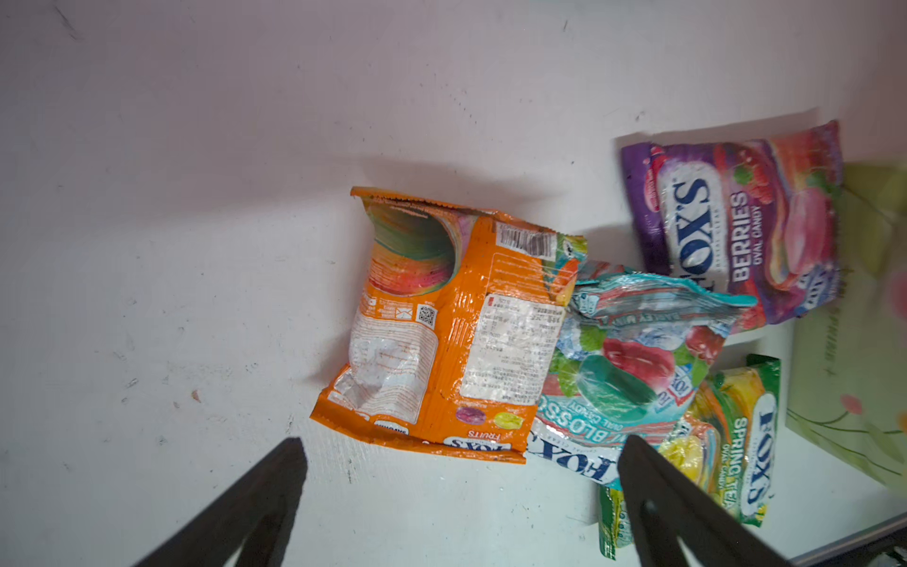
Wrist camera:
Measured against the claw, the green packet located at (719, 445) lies right.
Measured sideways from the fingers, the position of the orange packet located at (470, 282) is 9 millimeters right.
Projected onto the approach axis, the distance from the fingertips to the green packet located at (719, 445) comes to 93 millimeters.
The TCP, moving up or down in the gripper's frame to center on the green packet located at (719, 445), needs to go 120 millimeters down.
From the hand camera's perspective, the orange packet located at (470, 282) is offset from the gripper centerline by 15 millimeters up.
